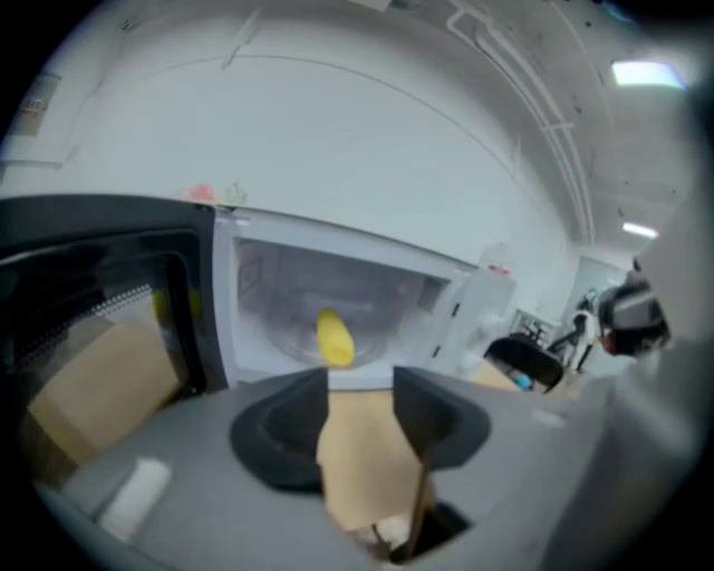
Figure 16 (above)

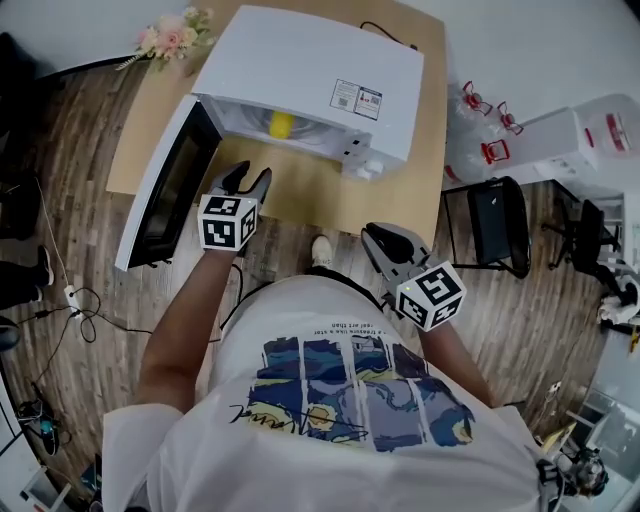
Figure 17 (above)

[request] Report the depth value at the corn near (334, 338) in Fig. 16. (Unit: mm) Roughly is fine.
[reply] 227 mm
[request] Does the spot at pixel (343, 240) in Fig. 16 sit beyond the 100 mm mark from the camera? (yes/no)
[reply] yes
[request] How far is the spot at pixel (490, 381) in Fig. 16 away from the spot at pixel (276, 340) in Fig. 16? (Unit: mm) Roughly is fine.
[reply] 513 mm
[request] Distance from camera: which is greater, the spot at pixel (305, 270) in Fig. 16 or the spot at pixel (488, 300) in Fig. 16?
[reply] the spot at pixel (305, 270) in Fig. 16
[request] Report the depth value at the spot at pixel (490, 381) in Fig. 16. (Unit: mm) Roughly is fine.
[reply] 338 mm
